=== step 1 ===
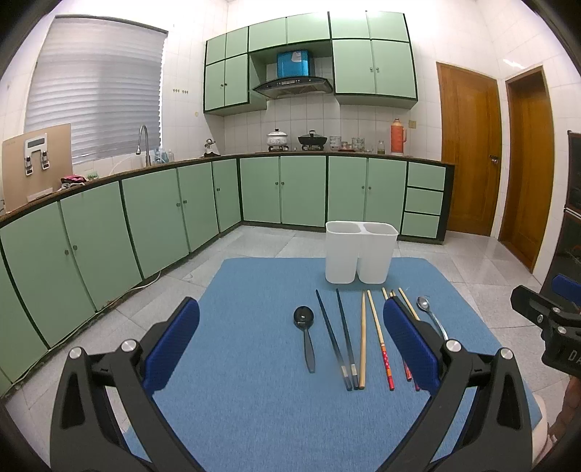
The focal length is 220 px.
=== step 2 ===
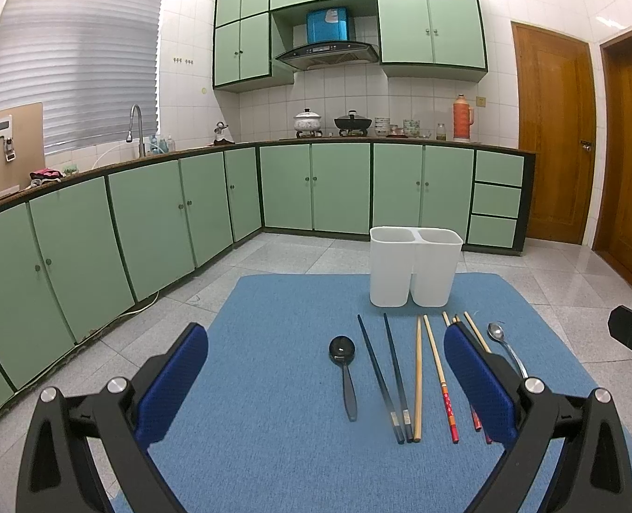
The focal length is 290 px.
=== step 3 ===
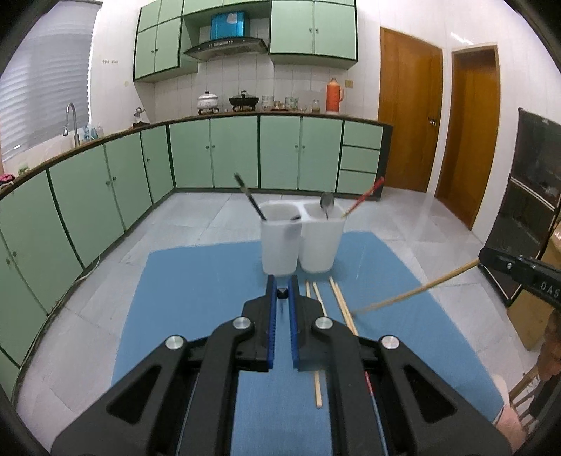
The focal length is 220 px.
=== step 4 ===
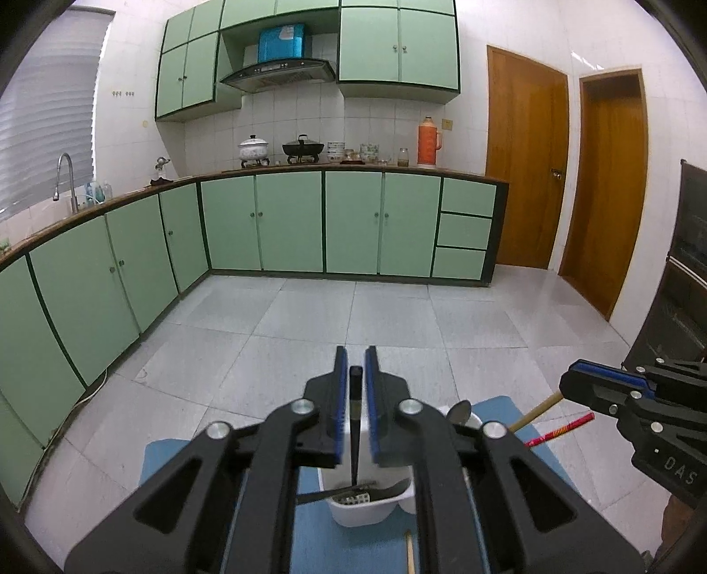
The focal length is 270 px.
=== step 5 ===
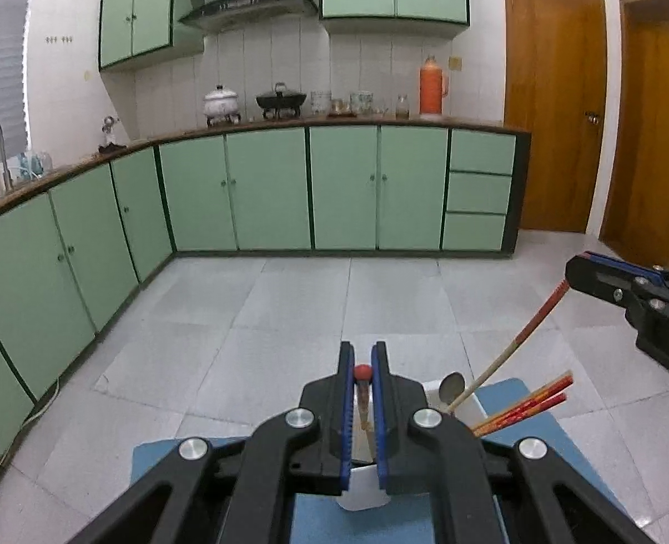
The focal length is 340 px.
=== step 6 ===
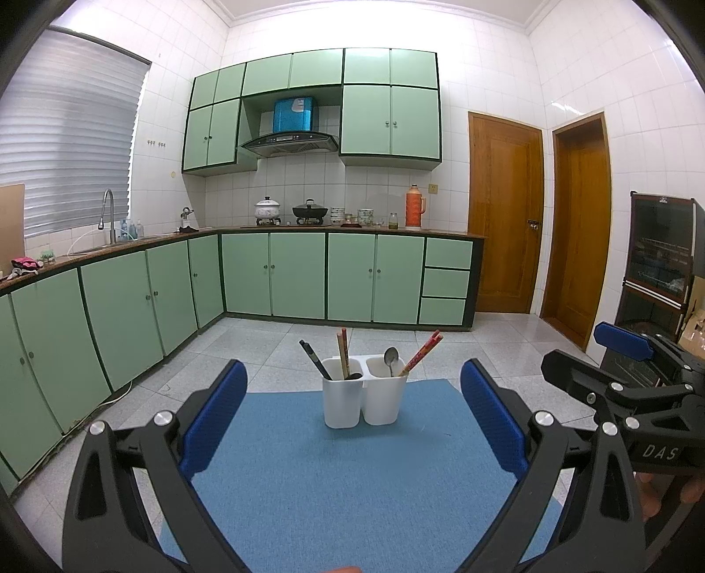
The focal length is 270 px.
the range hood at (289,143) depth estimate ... 195 cm.
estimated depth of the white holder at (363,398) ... 46 cm.
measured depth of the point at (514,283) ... 251 cm.
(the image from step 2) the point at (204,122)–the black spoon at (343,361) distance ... 255 cm.
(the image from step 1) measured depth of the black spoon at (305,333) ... 34 cm.
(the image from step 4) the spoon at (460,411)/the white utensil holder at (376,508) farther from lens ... The spoon.
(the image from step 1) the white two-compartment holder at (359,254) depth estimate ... 46 cm.
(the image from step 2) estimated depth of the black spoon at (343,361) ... 36 cm.
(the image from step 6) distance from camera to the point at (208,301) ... 198 cm.
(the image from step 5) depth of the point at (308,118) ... 172 cm.
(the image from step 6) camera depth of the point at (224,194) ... 252 cm.
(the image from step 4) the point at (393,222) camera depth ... 169 cm.
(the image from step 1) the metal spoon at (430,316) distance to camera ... 35 cm.
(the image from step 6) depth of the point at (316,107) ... 212 cm.
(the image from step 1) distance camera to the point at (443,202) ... 169 cm.
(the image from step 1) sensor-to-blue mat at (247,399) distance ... 23 cm.
